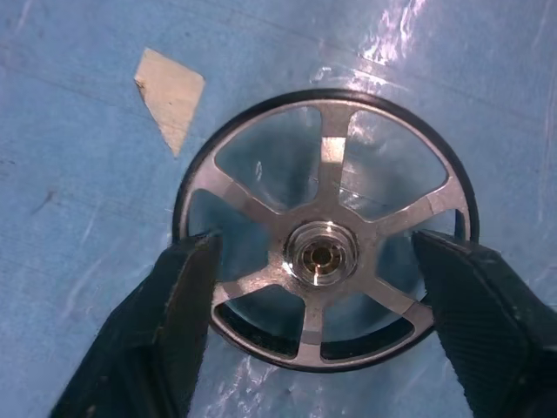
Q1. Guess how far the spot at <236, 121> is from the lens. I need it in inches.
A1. 4 in

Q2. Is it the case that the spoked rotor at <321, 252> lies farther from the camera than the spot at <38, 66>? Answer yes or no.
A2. No

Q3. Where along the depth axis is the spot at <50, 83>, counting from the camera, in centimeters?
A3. 12 cm

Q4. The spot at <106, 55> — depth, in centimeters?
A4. 12 cm

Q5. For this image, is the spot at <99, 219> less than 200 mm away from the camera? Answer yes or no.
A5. Yes

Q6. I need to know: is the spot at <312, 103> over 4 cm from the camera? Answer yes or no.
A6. Yes

